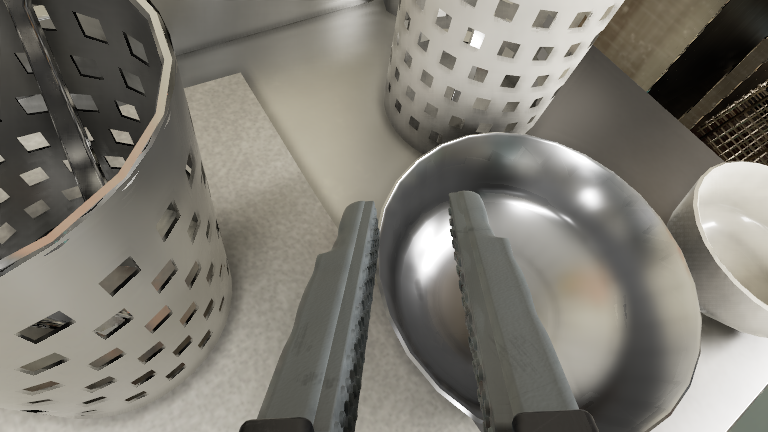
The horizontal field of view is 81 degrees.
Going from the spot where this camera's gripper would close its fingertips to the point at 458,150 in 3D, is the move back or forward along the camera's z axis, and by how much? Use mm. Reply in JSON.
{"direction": "forward", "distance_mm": 55}

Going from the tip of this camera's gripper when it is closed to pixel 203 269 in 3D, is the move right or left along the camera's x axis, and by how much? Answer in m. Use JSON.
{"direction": "left", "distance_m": 0.072}

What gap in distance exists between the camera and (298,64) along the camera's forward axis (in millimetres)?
305

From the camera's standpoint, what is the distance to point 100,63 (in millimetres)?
152

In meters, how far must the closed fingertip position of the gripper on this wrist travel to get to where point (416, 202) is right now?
0.056

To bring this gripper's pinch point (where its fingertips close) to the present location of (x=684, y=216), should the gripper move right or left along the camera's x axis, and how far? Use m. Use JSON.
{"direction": "right", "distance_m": 0.150}

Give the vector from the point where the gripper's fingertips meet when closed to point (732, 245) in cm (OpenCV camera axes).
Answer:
(20.4, 1.8, 11.0)

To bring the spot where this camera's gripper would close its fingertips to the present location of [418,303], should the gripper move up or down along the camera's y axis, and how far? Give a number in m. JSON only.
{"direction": "down", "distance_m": 0.043}

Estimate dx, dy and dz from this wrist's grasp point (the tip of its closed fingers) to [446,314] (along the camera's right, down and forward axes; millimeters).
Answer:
(21, 50, 62)

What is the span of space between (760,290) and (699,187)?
0.272 feet

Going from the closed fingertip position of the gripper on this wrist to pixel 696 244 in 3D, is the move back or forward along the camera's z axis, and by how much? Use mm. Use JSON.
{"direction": "forward", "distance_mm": 60}

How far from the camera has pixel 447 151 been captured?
0.219 meters

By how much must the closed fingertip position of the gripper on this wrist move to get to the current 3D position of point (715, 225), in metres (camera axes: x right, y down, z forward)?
(0.196, 0.006, 0.113)

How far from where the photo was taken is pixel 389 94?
0.935 feet

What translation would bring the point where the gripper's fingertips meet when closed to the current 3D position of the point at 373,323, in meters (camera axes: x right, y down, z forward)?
(-0.016, 0.052, 0.051)

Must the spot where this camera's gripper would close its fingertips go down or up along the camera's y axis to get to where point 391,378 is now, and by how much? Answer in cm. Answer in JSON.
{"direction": "down", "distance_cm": 7.5}

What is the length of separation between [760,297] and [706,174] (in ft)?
0.275

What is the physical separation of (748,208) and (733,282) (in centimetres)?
9.2

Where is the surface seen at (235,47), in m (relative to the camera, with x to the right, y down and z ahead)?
(-0.100, -0.114, 0.304)

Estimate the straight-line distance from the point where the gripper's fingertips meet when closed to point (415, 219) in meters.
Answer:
0.062
